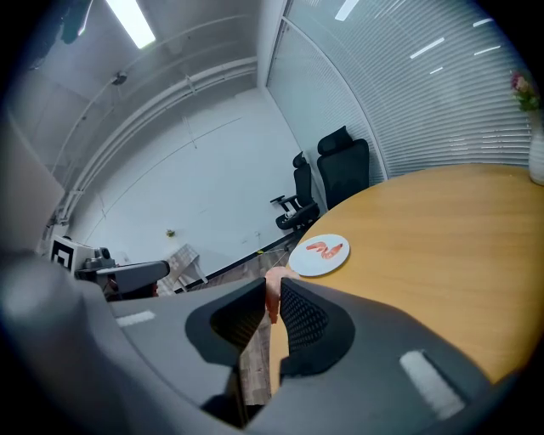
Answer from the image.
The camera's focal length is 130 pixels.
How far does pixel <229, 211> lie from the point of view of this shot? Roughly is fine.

It's roughly 182 cm from the lens.

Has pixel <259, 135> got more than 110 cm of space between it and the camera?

Yes.

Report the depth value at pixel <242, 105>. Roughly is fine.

It's about 161 cm away.

